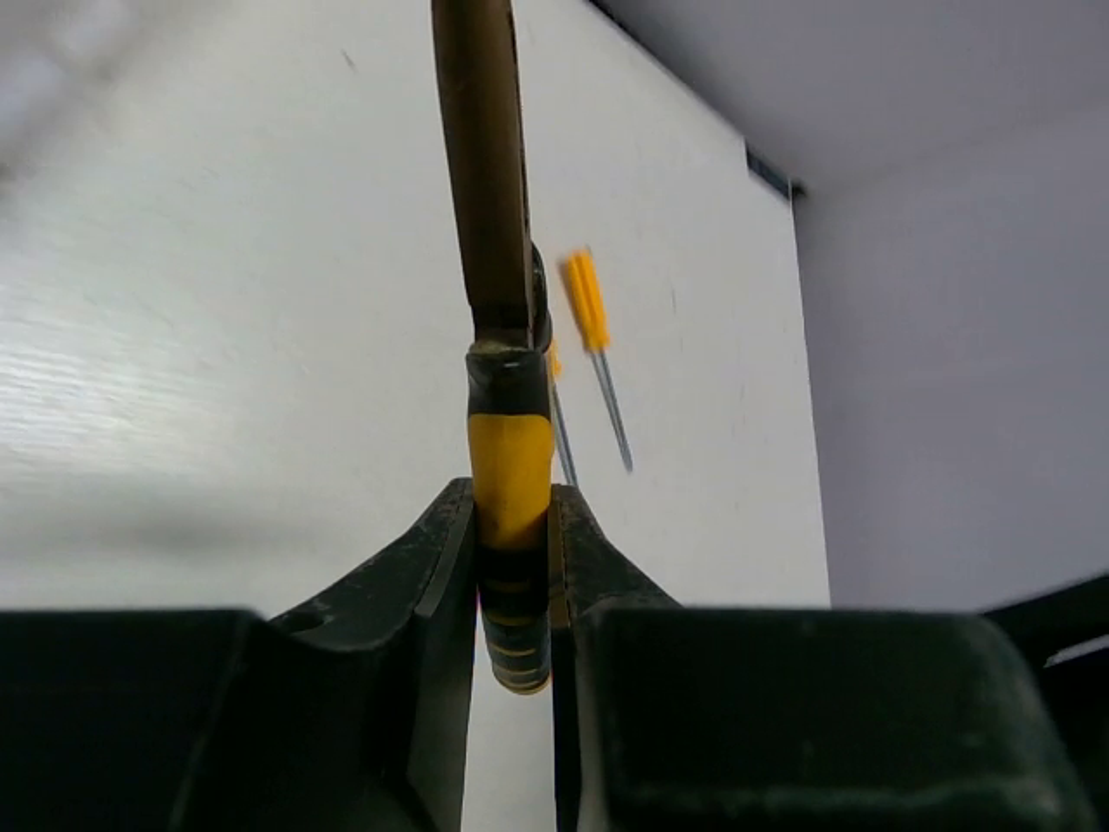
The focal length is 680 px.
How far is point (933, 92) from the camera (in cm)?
66.5
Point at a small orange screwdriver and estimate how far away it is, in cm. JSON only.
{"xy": [583, 286], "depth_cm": 47.2}
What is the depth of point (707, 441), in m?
0.592
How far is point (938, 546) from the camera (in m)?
0.728
